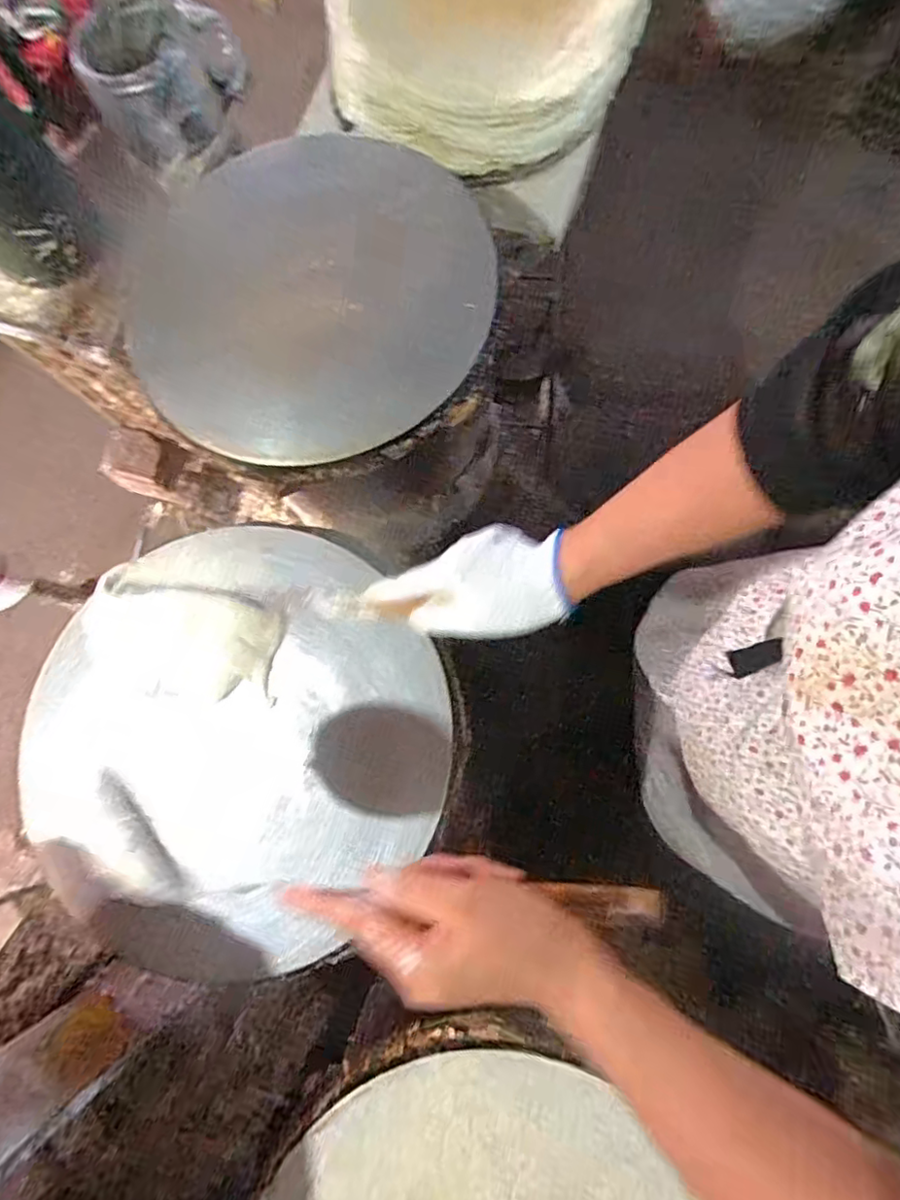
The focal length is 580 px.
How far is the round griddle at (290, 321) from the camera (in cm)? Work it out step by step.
Edges: (127, 294), (498, 294)
Real span ≈ 37.7 cm
Span in pixels = 498 - 127 = 371 px
Distance = focal length * real span / span in pixels = 580 * 37.7 / 371 = 58.9 cm
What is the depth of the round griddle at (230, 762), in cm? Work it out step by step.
Edges: (236, 526), (236, 981)
Real span ≈ 39.5 cm
Span in pixels = 981 - 526 = 455 px
Distance = focal length * real span / span in pixels = 580 * 39.5 / 455 = 50.4 cm
